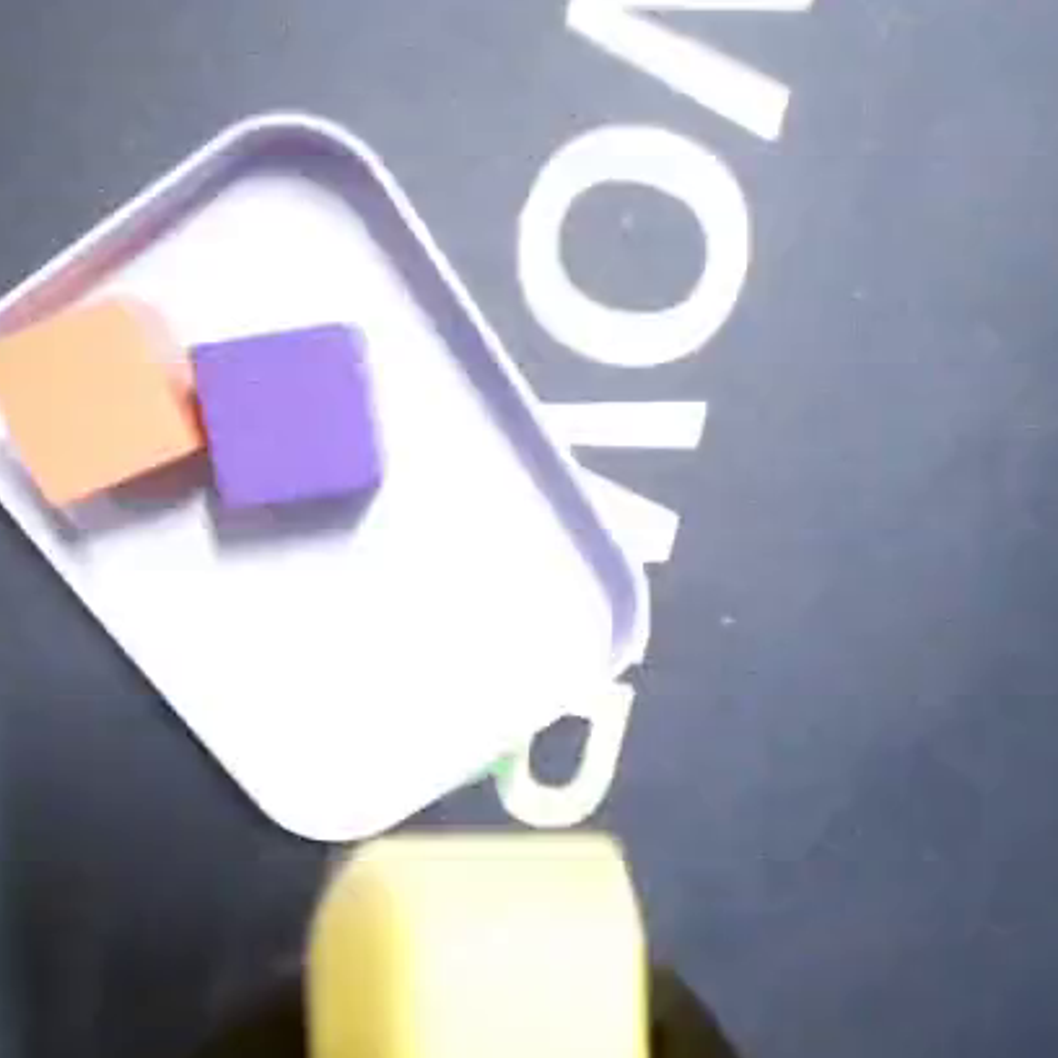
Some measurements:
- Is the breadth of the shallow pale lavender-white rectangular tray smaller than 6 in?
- yes
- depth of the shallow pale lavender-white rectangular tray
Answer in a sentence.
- In this image, the depth of the shallow pale lavender-white rectangular tray is roughly 6.7 in.
